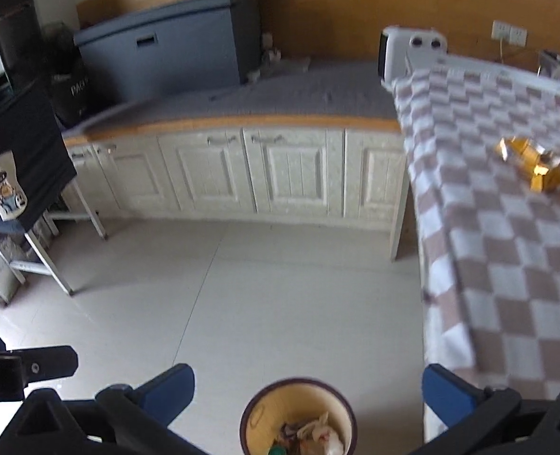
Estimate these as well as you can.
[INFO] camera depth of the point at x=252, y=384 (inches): 38.2
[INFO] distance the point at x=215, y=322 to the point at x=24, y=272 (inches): 43.8
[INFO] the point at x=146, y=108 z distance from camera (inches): 50.3
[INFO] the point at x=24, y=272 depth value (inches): 56.0
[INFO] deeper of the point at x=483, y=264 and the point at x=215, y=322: point at x=215, y=322
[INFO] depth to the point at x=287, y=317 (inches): 44.6
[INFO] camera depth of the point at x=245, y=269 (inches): 51.5
